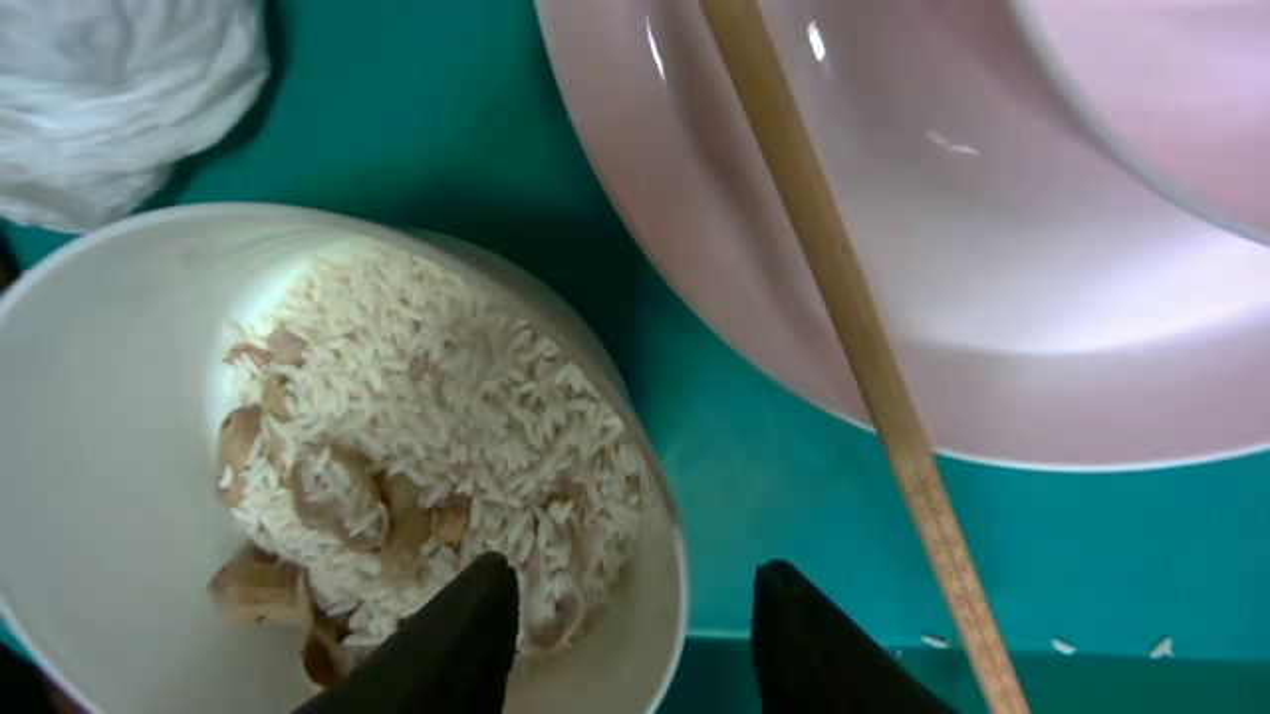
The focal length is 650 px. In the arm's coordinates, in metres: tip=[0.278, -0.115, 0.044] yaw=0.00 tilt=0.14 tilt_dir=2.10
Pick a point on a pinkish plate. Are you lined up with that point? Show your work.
Pinkish plate: at (1074, 300)
Spot straight below the gripper: (644, 483)
Error right in the image ≈ 0.079 m
Error up in the image ≈ 0.035 m
Image right, in the arm's axes = (cos(yaw), sin(yaw)) = (cos(0.00), sin(0.00)) = (1.000, 0.000)
Image up, in the arm's axes = (-sin(yaw), cos(yaw)) = (0.000, 1.000)
Move = error right * image right + error up * image up = 0.079 * (1.000, 0.000) + 0.035 * (0.000, 1.000) = (0.079, 0.035) m
New position = tip + move = (0.278, -0.115) + (0.079, 0.035) = (0.357, -0.080) m
Length of the move = sqrt(0.079^2 + 0.035^2) = 0.086 m
Lined up (within 0.02 m)? 0.086 >= 0.02, so no
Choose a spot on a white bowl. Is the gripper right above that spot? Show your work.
White bowl: at (122, 536)
Spot straight below the gripper: (644, 483)
Error right in the image ≈ -0.098 m
Error up in the image ≈ -0.010 m
Image right, in the arm's axes = (cos(yaw), sin(yaw)) = (cos(0.00), sin(0.00)) = (1.000, 0.000)
Image up, in the arm's axes = (-sin(yaw), cos(yaw)) = (0.000, 1.000)
Move = error right * image right + error up * image up = -0.098 * (1.000, 0.000) + (-0.010) * (0.000, 1.000) = (-0.098, -0.010) m
New position = tip + move = (0.278, -0.115) + (-0.098, -0.010) = (0.180, -0.125) m
Length of the move = sqrt((-0.098)^2 + (-0.010)^2) = 0.099 m
Lined up (within 0.02 m)? 0.099 >= 0.02, so no
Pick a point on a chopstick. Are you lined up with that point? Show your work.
Chopstick: at (876, 357)
Spot straight below the gripper: (644, 483)
Error right in the image ≈ 0.037 m
Error up in the image ≈ 0.030 m
Image right, in the arm's axes = (cos(yaw), sin(yaw)) = (cos(0.00), sin(0.00)) = (1.000, 0.000)
Image up, in the arm's axes = (-sin(yaw), cos(yaw)) = (0.000, 1.000)
Move = error right * image right + error up * image up = 0.037 * (1.000, 0.000) + 0.030 * (0.000, 1.000) = (0.037, 0.030) m
New position = tip + move = (0.278, -0.115) + (0.037, 0.030) = (0.315, -0.085) m
Length of the move = sqrt(0.037^2 + 0.030^2) = 0.048 m
Lined up (within 0.02 m)? 0.048 >= 0.02, so no
